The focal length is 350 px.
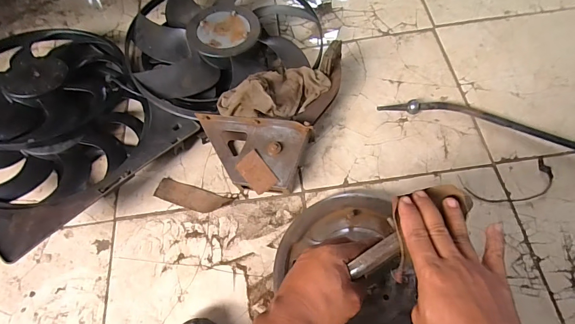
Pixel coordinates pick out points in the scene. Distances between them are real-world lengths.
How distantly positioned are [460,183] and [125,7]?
95.6 centimetres

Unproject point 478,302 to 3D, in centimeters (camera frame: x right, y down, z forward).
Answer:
(15.7, 11.5, 28.7)

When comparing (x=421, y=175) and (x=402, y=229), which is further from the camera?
(x=421, y=175)

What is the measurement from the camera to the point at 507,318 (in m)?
0.28

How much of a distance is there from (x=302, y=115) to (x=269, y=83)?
0.10 meters

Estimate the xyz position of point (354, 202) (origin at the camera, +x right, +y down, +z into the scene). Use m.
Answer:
(0.130, 0.078, 0.675)

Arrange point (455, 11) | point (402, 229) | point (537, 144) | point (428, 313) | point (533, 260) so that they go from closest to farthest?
point (428, 313) < point (402, 229) < point (533, 260) < point (537, 144) < point (455, 11)

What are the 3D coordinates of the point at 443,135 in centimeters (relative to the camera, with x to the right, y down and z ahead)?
(33.9, -5.8, 75.5)

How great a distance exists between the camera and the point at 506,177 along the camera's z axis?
0.71m

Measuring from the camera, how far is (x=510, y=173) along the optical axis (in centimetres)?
70.8

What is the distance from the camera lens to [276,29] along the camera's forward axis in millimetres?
914

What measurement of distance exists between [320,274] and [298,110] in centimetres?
45.6

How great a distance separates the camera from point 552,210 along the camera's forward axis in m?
0.67

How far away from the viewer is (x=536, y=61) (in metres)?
0.81

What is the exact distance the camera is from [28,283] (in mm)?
682

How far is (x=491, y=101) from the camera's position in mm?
778

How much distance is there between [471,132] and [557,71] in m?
0.26

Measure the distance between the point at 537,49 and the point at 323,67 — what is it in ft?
1.74

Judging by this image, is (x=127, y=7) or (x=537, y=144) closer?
(x=537, y=144)

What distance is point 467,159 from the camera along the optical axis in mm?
732

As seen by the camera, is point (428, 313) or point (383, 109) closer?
point (428, 313)

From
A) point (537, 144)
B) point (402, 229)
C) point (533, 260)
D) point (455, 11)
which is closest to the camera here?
point (402, 229)

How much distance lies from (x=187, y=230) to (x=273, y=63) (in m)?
0.45
